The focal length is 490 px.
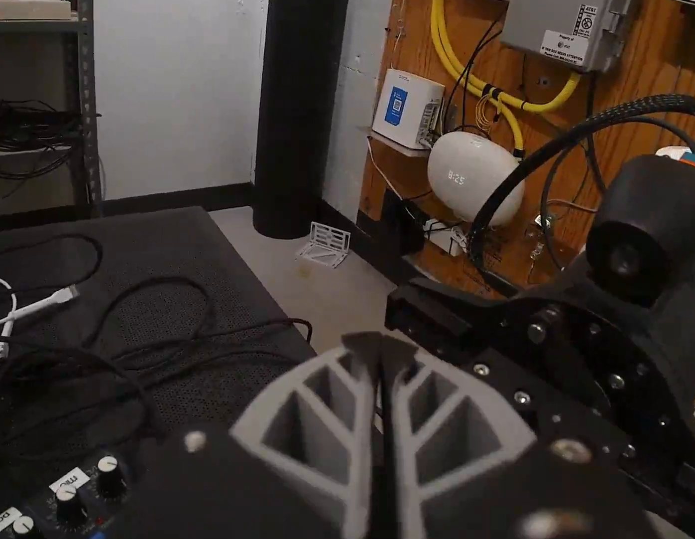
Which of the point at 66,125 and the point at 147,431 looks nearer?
the point at 147,431

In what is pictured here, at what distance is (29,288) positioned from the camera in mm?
438

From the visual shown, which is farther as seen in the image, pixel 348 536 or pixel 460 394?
pixel 460 394

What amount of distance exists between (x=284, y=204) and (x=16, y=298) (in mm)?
1405

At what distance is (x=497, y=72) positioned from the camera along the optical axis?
1.131 meters

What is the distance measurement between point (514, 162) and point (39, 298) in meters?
0.983

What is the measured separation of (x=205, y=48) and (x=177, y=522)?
1.812 m

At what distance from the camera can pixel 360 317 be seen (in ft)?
5.056

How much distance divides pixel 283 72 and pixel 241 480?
165.5 centimetres

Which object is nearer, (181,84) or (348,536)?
(348,536)

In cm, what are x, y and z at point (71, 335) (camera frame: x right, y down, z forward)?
(-23.0, 5.7, 40.1)

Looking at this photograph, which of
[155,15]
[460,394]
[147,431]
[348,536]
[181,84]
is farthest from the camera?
[181,84]

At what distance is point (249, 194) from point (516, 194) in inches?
49.14

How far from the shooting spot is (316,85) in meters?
1.601

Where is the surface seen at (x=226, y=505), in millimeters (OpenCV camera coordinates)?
(-18, 34, 71)

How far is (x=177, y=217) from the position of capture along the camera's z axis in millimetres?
592

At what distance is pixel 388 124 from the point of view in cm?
138.6

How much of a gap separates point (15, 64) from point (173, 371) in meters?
1.432

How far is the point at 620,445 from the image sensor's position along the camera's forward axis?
12.5cm

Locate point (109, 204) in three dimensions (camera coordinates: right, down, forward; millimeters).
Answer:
(-861, -222, 1726)

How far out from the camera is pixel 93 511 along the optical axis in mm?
232

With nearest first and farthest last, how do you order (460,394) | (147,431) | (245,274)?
(460,394) → (147,431) → (245,274)

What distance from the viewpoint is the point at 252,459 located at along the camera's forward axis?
0.263 feet
